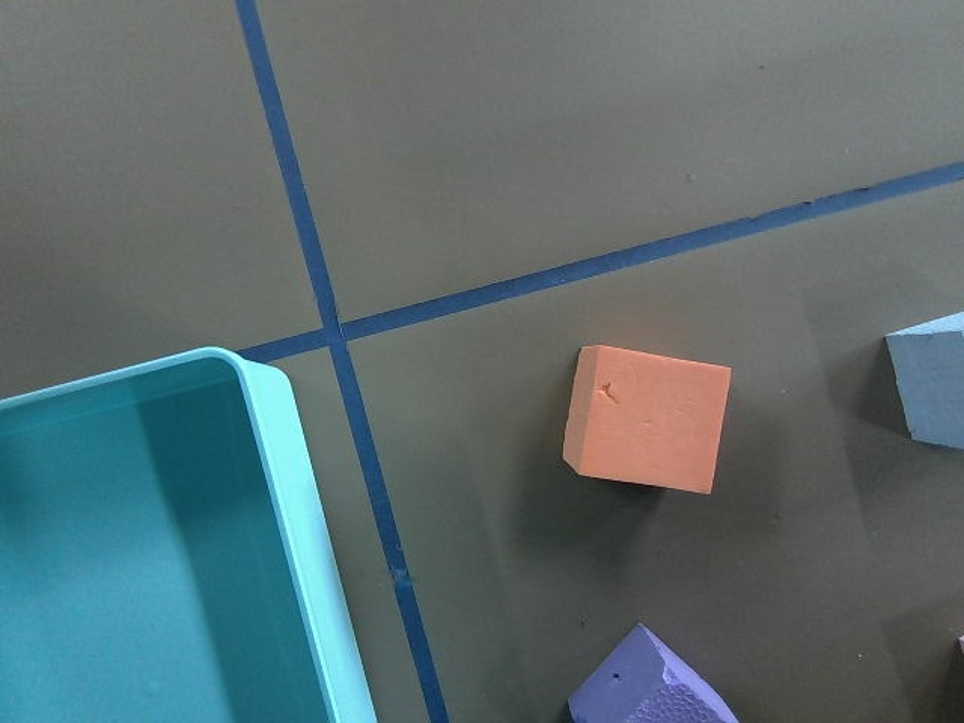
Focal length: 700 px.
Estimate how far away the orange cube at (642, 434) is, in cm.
32.0
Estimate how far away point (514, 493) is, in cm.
38.3
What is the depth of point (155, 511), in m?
0.372
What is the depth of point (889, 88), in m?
0.386
